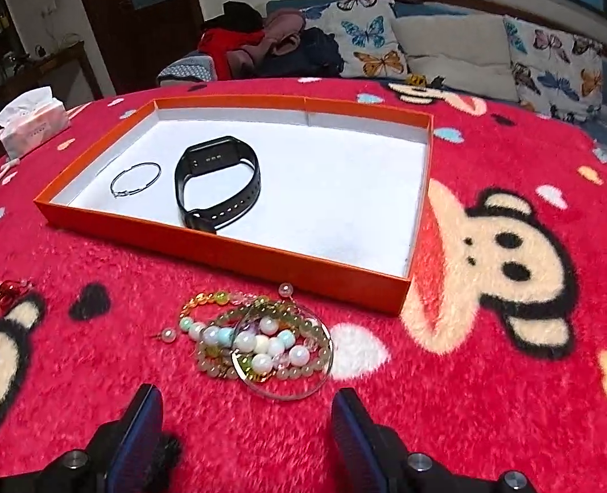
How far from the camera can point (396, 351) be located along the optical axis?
0.16 m

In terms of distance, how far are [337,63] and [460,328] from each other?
4.649ft

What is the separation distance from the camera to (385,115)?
0.954 feet

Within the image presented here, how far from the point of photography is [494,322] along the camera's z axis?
16.6 centimetres

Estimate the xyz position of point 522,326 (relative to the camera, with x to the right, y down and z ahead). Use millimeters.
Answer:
(121, 37, 160)

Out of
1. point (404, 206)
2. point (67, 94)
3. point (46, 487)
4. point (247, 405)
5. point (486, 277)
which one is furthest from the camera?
point (67, 94)

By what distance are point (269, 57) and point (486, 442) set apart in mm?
1564

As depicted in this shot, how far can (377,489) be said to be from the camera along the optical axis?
0.07 metres

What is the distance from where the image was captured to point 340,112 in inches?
11.96

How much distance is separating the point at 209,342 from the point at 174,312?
41 mm

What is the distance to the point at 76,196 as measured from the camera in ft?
0.92

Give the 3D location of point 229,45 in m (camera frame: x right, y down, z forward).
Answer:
(-0.271, -0.867, 1.294)

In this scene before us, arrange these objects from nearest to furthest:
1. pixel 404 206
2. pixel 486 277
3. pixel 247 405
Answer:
pixel 247 405, pixel 486 277, pixel 404 206

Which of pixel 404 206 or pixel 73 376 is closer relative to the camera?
pixel 73 376

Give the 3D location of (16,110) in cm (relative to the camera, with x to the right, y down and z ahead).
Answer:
(-46.3, -25.9, 41.3)

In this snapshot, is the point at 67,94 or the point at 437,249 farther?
the point at 67,94

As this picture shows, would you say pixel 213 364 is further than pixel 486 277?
No

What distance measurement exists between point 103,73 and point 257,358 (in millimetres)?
2805

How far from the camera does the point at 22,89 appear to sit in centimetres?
157.4

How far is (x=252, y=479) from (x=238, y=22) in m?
1.65

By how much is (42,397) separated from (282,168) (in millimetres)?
232

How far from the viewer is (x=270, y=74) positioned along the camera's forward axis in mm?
1349

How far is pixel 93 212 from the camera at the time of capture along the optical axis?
20.9cm
